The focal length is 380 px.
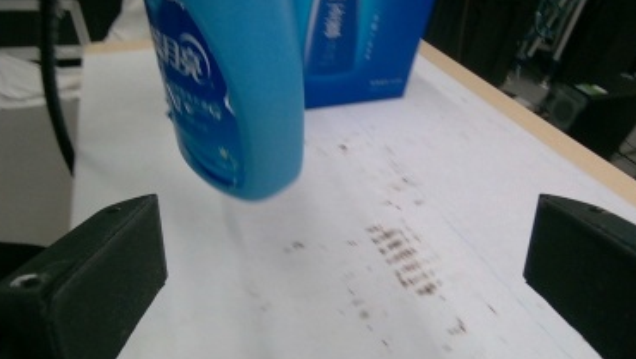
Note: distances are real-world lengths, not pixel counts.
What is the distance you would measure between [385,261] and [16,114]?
1.868 metres

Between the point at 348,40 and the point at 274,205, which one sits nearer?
the point at 274,205

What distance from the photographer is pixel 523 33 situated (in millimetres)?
1960

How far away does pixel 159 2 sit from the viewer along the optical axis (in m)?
0.126

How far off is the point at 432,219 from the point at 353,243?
81 millimetres

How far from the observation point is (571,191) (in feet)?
1.265

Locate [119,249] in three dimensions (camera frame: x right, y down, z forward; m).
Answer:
(-0.038, 0.014, 0.071)

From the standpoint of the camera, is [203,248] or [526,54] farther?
[526,54]

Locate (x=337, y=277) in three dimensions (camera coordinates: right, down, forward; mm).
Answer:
(15, 73, 278)

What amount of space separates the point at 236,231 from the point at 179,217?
50 millimetres

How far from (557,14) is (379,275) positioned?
223.1 centimetres

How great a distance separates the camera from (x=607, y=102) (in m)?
1.559

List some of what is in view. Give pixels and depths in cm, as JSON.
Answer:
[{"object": "bottle", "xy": [244, 93], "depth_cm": 13.8}]

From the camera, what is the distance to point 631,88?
1623mm

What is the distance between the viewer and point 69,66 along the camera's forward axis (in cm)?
172.1

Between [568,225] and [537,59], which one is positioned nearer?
[568,225]

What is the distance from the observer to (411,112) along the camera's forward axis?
47.8 centimetres

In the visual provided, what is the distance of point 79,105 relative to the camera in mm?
420
